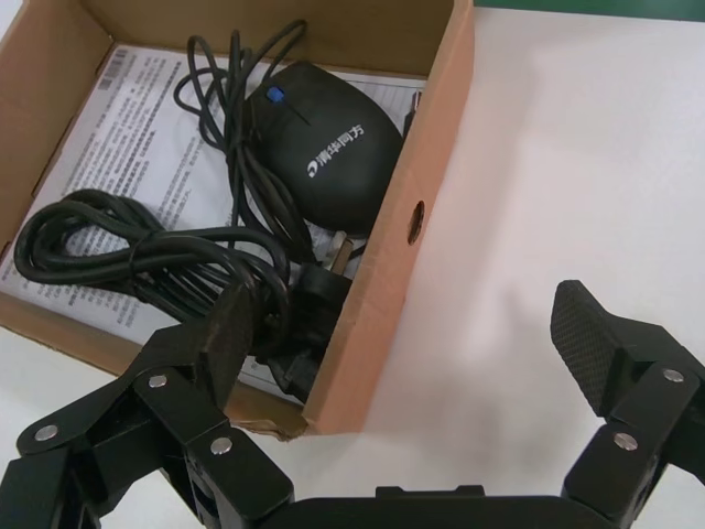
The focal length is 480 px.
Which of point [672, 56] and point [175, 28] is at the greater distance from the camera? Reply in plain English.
It would be point [175, 28].
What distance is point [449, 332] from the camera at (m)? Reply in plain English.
The camera is 0.235 m from point [449, 332].
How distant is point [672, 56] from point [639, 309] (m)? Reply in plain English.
It's about 0.135 m.
